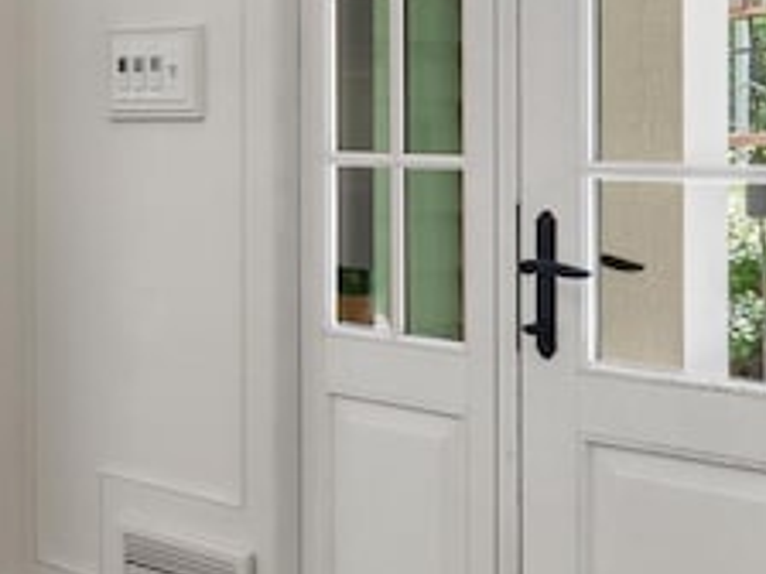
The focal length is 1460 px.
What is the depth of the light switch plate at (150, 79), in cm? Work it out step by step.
Endpoints: (108, 74), (203, 75)
Real span ≈ 19.7 cm
Span in pixels = sqrt((203 - 108)^2 + (75 - 74)^2) = 95 px
Depth = focal length * real span / span in pixels = 1460 * 19.7 / 95 = 302.8 cm
